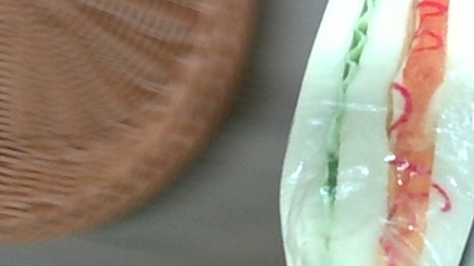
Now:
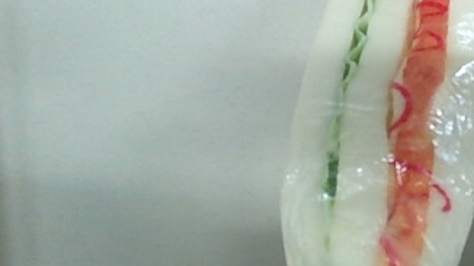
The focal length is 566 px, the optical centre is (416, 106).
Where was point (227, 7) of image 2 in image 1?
out of view
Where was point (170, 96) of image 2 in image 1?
out of view
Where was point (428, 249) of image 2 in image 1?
moved
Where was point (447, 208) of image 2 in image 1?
moved
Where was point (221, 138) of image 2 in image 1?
out of view
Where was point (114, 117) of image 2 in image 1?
out of view
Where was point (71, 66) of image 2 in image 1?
out of view
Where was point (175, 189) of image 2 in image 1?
out of view
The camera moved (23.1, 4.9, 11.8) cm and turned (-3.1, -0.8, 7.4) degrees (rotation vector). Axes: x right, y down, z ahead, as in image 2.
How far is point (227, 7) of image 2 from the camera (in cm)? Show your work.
Same point in image 1: out of view, so can't triangulate
Depth: about 21.7 cm
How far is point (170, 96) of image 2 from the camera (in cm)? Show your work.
Same point in image 1: out of view, so can't triangulate
Depth: about 22.6 cm
